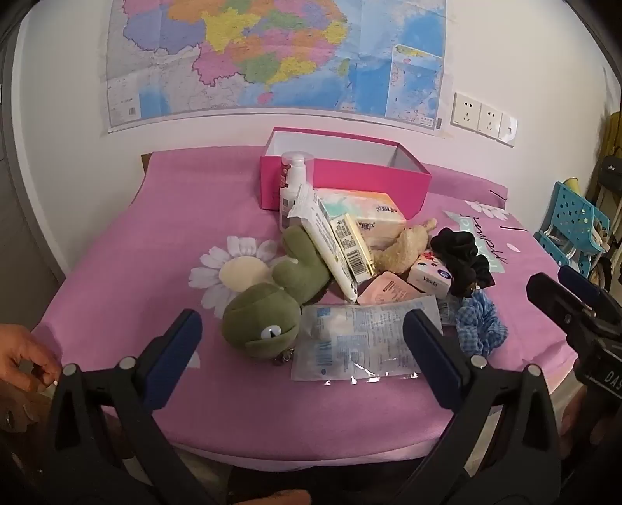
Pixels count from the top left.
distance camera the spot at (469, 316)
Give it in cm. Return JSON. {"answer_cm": 19.9}
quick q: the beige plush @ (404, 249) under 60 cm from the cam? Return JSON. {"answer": true}
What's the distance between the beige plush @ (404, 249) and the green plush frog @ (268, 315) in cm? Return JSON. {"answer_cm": 16.4}
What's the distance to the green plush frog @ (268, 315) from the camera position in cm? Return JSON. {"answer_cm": 17.7}
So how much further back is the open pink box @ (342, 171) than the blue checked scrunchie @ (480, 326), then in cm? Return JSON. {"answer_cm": 15.4}
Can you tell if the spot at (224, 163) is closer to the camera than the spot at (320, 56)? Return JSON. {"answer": false}
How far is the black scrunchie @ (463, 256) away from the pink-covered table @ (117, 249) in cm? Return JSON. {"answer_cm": 49.2}
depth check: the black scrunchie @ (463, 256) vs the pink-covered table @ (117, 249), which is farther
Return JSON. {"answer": "pink-covered table"}
